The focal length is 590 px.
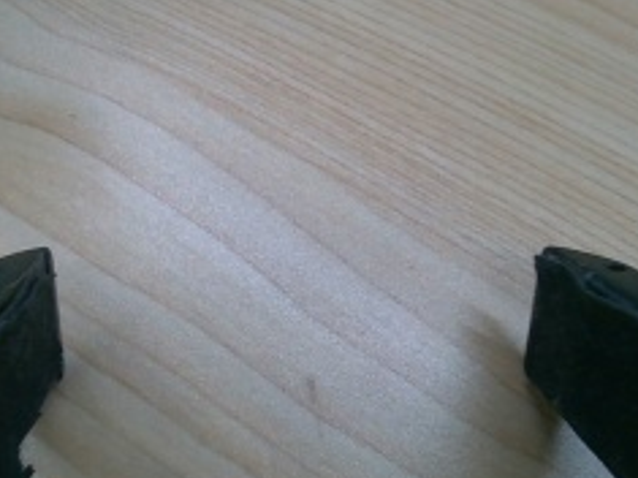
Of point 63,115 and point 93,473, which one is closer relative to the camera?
point 93,473

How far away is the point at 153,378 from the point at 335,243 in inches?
1.66

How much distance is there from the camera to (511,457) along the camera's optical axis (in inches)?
3.92

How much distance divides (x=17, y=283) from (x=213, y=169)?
5.5 cm

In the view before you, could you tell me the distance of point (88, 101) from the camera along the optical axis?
12.4cm

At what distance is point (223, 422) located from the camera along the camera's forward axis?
0.314ft

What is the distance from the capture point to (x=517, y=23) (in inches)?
5.93

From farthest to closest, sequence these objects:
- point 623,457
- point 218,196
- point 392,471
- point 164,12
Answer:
point 164,12 → point 218,196 → point 392,471 → point 623,457

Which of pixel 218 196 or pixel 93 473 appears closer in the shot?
pixel 93 473

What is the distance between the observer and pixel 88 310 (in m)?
0.10

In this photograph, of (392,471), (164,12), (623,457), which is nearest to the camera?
(623,457)

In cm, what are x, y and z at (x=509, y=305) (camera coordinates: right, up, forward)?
(3.4, -1.2, 11.3)

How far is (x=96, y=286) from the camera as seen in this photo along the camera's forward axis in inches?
4.09

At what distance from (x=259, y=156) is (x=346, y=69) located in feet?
0.10

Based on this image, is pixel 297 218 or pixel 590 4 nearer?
pixel 297 218

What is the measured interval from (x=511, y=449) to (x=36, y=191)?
0.321 ft

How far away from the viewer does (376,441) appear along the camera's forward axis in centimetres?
9.8

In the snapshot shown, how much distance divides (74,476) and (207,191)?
0.06 m

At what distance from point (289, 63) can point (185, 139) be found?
3.2 cm

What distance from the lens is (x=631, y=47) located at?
0.15m

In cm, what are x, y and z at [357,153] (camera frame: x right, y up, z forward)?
(0.7, 1.8, 12.5)

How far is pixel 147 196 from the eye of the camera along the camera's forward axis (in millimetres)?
114

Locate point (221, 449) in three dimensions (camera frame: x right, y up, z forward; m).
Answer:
(-0.016, -0.034, 0.094)
